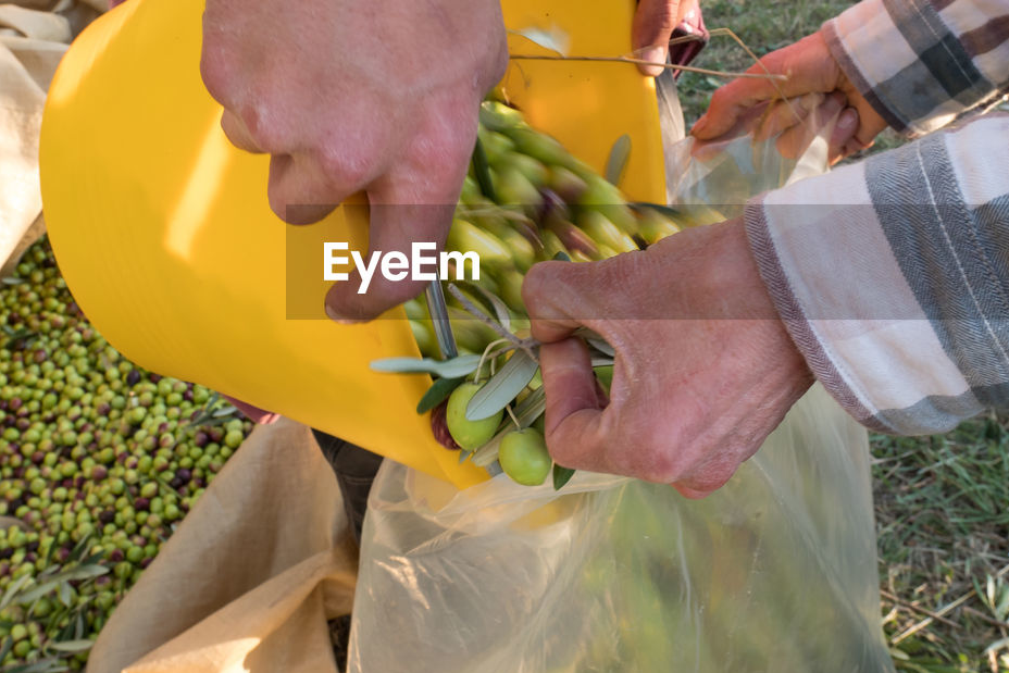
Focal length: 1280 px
> Measure how far the olive leaf @ 428,365 and the surface at 319,9 are from each other. Answer in inches.
6.5
> What's the camera depth reading for the surface at 556,21 in inches?
30.5
> How far is the surface at 715,394 to the surface at 410,594 in inches?
12.2
> Please report the distance between the lens and the olive leaf @ 428,365. Answer in inches.
21.8
